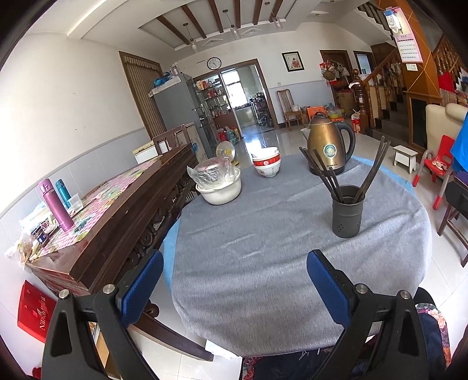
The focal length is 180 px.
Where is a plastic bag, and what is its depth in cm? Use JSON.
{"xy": [216, 172], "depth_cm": 61.6}
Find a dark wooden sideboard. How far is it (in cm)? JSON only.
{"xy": [135, 224], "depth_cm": 48.5}
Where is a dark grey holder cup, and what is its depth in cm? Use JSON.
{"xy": [347, 217], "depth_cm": 32.8}
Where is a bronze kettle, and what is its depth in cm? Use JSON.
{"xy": [322, 134], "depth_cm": 55.0}
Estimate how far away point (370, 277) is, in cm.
25.2
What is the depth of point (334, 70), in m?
3.417
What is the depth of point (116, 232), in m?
0.402
